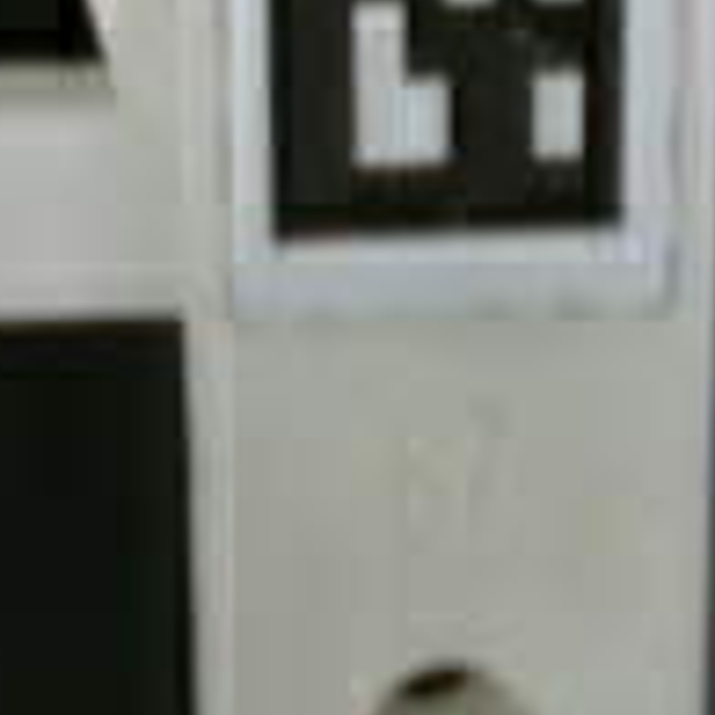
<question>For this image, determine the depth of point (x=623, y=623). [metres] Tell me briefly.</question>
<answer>The depth is 0.069 metres.</answer>
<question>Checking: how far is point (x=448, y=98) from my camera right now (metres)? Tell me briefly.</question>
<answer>Around 0.064 metres.</answer>
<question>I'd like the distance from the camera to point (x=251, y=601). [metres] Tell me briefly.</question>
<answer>The depth is 0.069 metres.</answer>
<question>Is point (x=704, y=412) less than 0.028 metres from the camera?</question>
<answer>No</answer>
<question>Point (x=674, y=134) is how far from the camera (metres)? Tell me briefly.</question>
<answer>The camera is 0.065 metres from point (x=674, y=134).</answer>
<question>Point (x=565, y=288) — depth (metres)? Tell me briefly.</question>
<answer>Maybe 0.066 metres.</answer>
